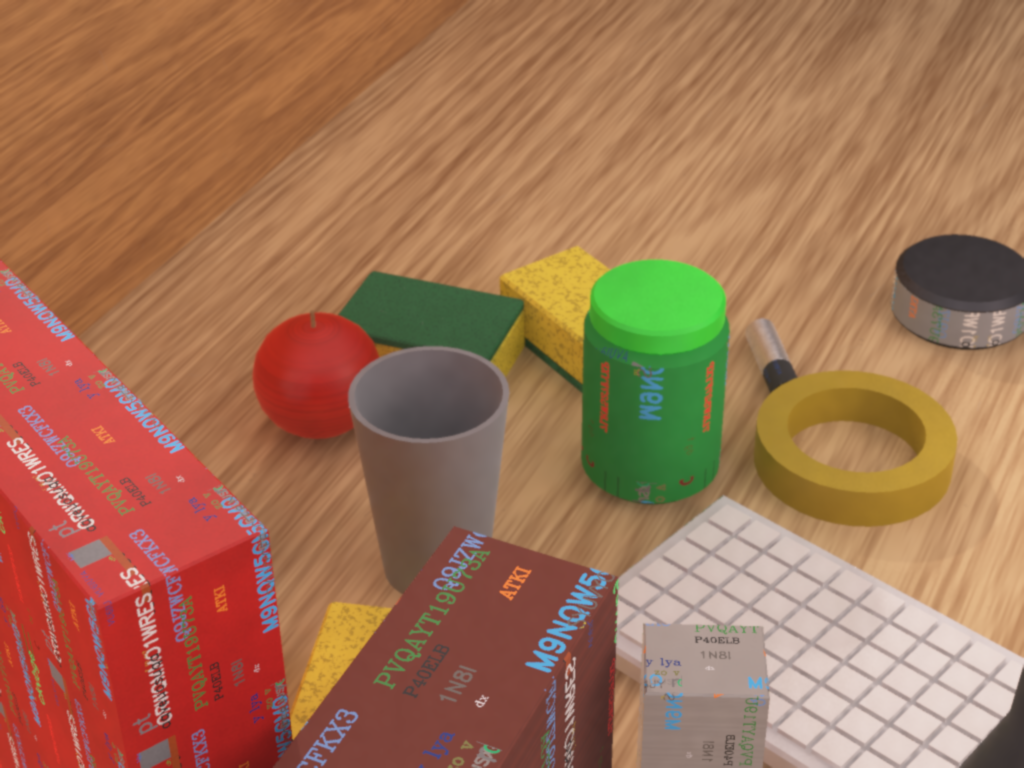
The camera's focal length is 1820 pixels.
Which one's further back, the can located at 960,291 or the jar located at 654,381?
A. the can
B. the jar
A. the can
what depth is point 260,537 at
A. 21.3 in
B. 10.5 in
A. 21.3 in
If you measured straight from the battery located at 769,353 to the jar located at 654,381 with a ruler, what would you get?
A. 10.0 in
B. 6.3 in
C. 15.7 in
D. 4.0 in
B. 6.3 in
